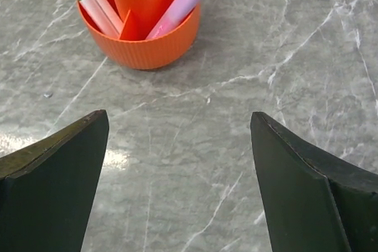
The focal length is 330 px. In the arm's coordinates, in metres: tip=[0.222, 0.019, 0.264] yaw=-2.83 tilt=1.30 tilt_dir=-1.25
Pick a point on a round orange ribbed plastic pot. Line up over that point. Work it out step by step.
Round orange ribbed plastic pot: at (137, 50)
Where the gripper would land: (193, 184)
Error right in the image: about -0.063 m
Error up in the image: about 0.137 m
Image right, in the arm's axes = (cos(yaw), sin(yaw)) = (cos(-2.83), sin(-2.83)) = (-0.952, -0.307)
Image up, in the arm's axes = (-sin(yaw), cos(yaw)) = (0.307, -0.952)
Move = error right * image right + error up * image up = -0.063 * (-0.952, -0.307) + 0.137 * (0.307, -0.952) = (0.102, -0.111) m
New position = tip + move = (0.222, 0.019) + (0.102, -0.111) = (0.324, -0.092) m
Length of the move = sqrt(0.102^2 + (-0.111)^2) = 0.151 m
Lined up before the move (within 0.02 m)? 0.151 >= 0.02, so no
